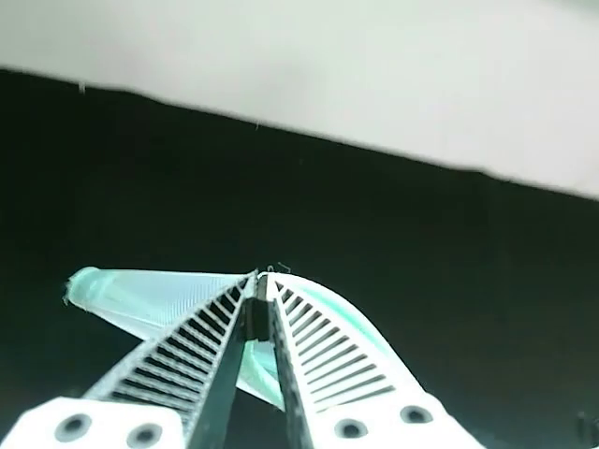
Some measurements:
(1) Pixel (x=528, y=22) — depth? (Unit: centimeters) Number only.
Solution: 42.5
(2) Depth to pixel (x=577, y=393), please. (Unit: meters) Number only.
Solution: 0.408
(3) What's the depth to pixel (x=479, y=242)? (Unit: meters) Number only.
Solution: 0.440
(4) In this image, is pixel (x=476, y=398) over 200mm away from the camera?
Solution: Yes.
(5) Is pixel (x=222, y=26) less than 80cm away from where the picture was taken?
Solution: Yes.
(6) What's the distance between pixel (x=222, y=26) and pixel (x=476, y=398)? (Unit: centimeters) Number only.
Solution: 41.7
